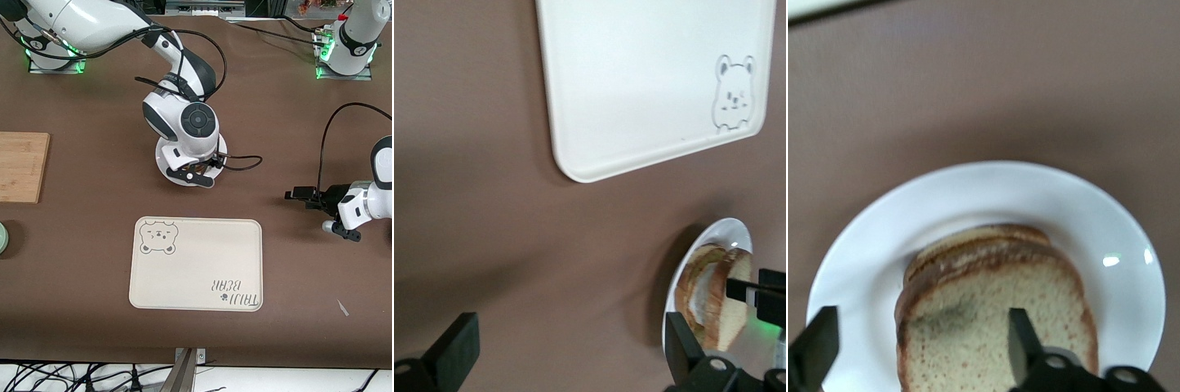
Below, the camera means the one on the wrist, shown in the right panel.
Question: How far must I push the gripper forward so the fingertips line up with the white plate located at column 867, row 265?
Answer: 4.6 cm.

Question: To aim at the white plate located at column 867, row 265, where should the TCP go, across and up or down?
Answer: 3.8 cm to the left, 1.2 cm up.

